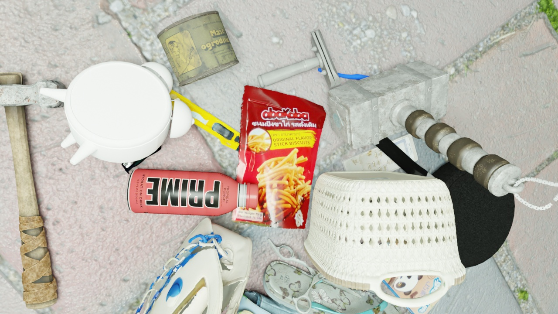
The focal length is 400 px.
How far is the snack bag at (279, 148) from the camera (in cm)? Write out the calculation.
Edges: (286, 93), (268, 225)
Real size ≈ 20.7 cm
Apparent size = √((286 − 268)² + (225 − 93)²) = 133 px
Distance = focal length × real size / apparent size = 400 × 20.7 / 133 = 62.3 cm
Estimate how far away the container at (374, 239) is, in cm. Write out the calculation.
Edges: (303, 244), (457, 244)
Real size ≈ 21.8 cm
Apparent size = 457 − 303 = 154 px
Distance = focal length × real size / apparent size = 400 × 21.8 / 154 = 56.6 cm
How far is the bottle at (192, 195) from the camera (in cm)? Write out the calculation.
Edges: (127, 190), (257, 196)
Real size ≈ 18.5 cm
Apparent size = √((257 − 127)² + (196 − 190)²) = 130 px
Distance = focal length × real size / apparent size = 400 × 18.5 / 130 = 56.9 cm
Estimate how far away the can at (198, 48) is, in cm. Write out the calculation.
Edges: (168, 59), (226, 34)
Real size ≈ 8.8 cm
Apparent size = √((226 − 168)² + (59 − 34)²) = 63 px
Distance = focal length × real size / apparent size = 400 × 8.8 / 63 = 55.9 cm
